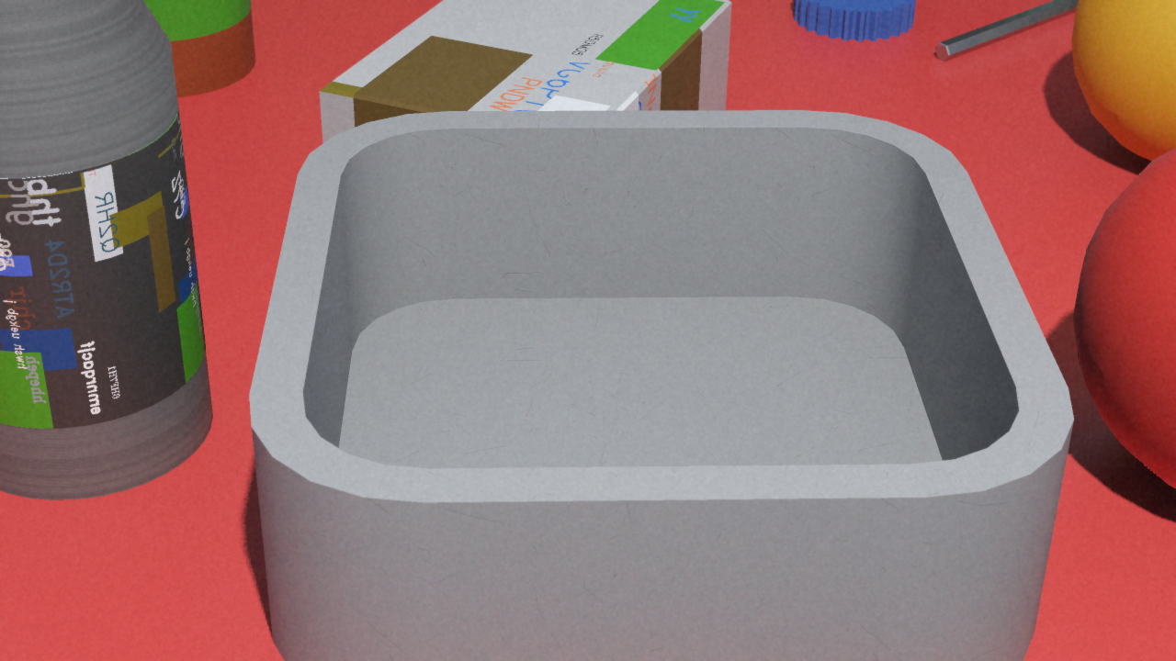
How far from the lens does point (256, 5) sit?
19.97 inches

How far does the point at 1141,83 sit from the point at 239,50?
0.715 ft

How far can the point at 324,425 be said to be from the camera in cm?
30.1

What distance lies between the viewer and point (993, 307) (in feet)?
0.97

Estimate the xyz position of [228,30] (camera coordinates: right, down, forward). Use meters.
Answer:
(-0.089, -0.074, 0.455)

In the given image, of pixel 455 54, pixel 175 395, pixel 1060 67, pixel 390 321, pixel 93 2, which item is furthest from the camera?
pixel 1060 67

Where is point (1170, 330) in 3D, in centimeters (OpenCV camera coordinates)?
(9.1, 0.0, 28.7)

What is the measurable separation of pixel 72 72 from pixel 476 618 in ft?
0.34

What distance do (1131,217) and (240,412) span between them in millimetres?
161

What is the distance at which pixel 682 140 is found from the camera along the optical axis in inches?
13.82

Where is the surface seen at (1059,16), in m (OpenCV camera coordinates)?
(0.130, -0.087, 0.506)

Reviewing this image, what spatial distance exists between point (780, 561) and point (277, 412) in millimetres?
75

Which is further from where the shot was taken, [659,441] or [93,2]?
[659,441]

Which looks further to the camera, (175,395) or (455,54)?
(455,54)

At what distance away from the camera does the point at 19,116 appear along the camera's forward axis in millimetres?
277

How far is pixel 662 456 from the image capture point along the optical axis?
1.058ft

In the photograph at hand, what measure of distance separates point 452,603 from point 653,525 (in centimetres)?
3.1

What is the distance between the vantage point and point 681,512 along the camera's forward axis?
0.25 m

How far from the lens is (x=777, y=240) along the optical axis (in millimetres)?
363

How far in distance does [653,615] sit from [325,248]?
0.09 meters

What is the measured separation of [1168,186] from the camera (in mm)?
297

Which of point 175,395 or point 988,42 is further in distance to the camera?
point 988,42

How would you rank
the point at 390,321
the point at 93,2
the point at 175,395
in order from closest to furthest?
the point at 93,2
the point at 175,395
the point at 390,321
